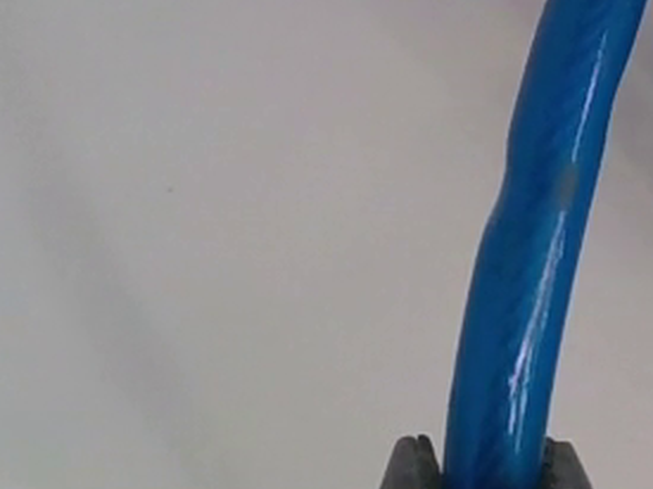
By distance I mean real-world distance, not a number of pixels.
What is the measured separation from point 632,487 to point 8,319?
0.822 ft

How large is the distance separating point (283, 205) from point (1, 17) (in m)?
0.14

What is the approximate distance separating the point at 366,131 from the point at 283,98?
0.04m

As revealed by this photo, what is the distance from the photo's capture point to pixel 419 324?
419 mm

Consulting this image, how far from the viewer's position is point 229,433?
393 millimetres

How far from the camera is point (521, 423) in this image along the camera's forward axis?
0.11 meters

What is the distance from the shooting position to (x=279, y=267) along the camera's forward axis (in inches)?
16.73

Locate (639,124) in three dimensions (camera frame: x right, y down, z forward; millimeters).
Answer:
(149, -57, 473)

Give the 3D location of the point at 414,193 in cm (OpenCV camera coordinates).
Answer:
(3.9, -2.2, 44.6)

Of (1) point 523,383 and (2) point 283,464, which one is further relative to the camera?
(2) point 283,464

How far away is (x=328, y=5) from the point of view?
485 millimetres

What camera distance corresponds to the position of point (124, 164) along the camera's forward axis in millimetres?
440

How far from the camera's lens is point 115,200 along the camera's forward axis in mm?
432

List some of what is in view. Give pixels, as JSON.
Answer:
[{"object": "cable", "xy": [523, 288]}]

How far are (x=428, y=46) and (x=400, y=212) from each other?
8.9 cm

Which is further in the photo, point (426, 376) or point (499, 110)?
point (499, 110)

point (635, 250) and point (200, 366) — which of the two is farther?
point (635, 250)

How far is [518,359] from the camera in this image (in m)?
0.11
